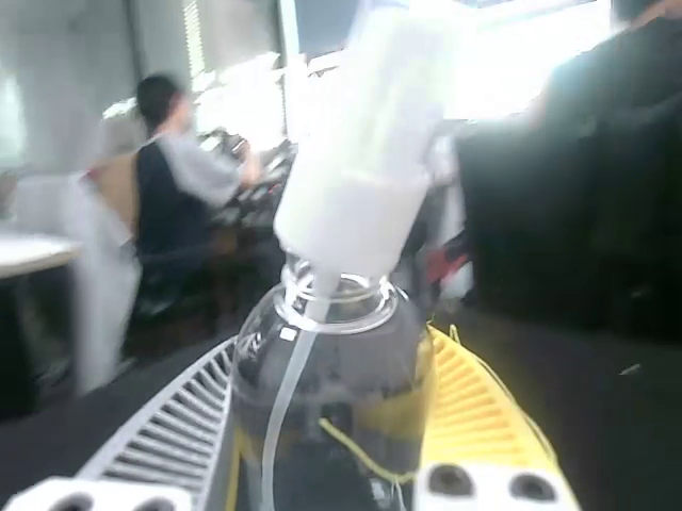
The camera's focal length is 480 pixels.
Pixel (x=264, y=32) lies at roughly 109.0 in from the camera.
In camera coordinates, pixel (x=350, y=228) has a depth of 3.3 in.
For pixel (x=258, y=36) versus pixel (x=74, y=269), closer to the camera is pixel (x=74, y=269).
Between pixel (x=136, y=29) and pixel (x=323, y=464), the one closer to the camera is pixel (x=323, y=464).
